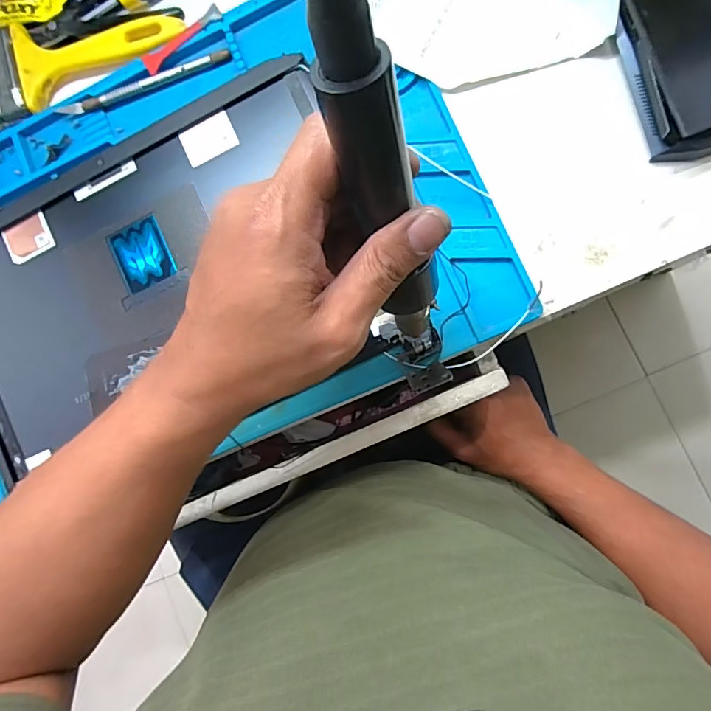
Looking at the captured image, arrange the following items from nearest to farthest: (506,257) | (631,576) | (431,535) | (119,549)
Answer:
(119,549) → (431,535) → (506,257) → (631,576)

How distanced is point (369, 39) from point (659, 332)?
1.087m

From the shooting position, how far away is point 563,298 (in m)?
0.331

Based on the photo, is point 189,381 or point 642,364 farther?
point 642,364

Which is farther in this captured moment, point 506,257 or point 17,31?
point 17,31

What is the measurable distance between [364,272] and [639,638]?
20.8 cm

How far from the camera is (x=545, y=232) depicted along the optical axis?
1.106 feet

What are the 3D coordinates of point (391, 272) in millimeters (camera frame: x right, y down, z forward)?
(15, -36, 201)

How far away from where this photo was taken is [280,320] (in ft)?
0.624

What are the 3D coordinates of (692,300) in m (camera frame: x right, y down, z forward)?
(0.728, -0.119, 1.000)

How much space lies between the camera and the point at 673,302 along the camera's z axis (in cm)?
100.8

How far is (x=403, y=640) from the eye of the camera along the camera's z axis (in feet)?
0.747

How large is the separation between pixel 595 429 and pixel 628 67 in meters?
0.867

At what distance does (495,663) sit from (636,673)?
0.058m

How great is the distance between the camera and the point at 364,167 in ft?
0.596

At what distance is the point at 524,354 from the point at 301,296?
427 millimetres

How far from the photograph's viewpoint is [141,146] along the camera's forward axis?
37.2cm

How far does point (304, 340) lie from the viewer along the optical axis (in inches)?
7.67

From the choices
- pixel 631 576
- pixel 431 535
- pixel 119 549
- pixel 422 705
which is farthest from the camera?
pixel 631 576

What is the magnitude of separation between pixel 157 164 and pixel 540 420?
411 millimetres

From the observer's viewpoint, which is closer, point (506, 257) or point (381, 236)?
point (381, 236)

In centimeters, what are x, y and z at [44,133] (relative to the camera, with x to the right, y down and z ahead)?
(-26.5, -18.9, 39.5)

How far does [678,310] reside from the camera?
39.54 inches
